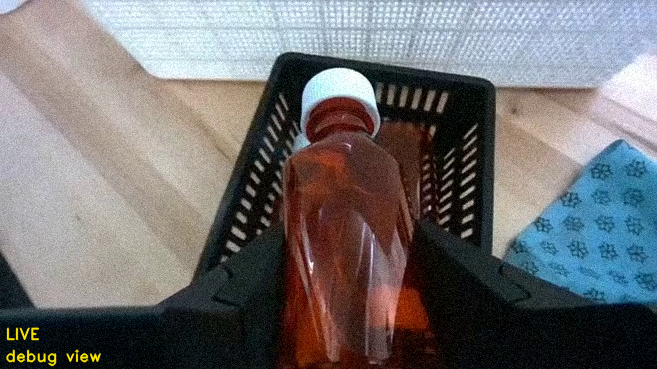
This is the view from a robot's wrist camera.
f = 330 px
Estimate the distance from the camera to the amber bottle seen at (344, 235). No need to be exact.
approximately 8 cm
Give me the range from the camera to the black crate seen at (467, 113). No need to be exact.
approximately 17 cm
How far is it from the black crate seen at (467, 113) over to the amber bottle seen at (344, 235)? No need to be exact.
approximately 12 cm
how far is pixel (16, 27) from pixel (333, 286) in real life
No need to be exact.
approximately 37 cm
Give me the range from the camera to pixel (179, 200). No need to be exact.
approximately 21 cm
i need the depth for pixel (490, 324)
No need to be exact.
approximately 7 cm
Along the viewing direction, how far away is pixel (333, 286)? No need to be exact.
approximately 8 cm
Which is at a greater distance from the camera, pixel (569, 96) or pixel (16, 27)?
pixel (16, 27)
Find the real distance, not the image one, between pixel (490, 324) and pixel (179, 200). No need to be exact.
approximately 19 cm
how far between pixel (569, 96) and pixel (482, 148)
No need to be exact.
approximately 13 cm
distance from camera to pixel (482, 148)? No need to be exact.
approximately 15 cm
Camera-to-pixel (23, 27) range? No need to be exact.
approximately 28 cm
